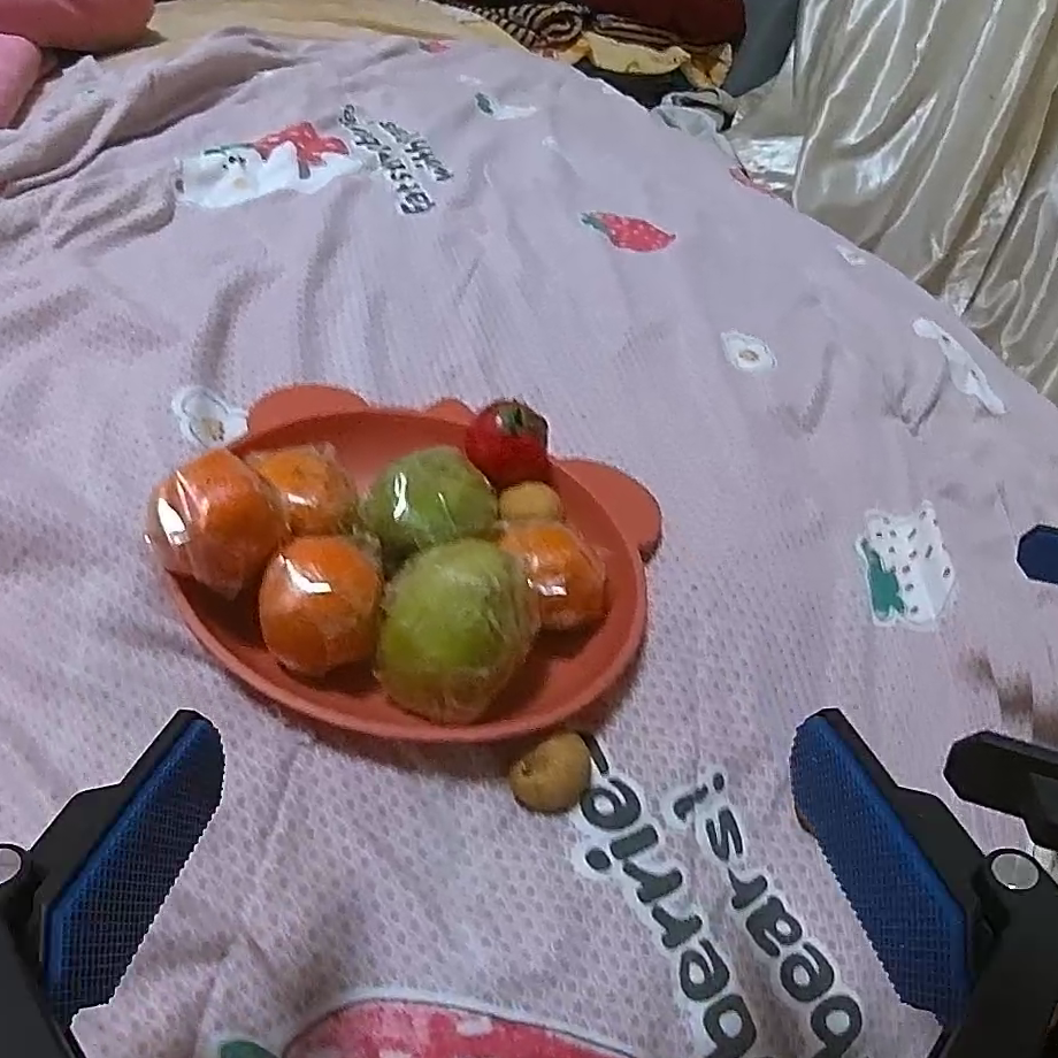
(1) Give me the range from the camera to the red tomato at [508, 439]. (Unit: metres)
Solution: Around 0.235 m.
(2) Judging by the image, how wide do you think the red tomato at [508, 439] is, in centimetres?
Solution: Around 2.9 cm.
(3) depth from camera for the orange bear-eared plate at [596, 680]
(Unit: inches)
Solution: Around 7.7 in.
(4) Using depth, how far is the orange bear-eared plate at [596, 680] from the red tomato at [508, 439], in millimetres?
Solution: Around 86 mm.
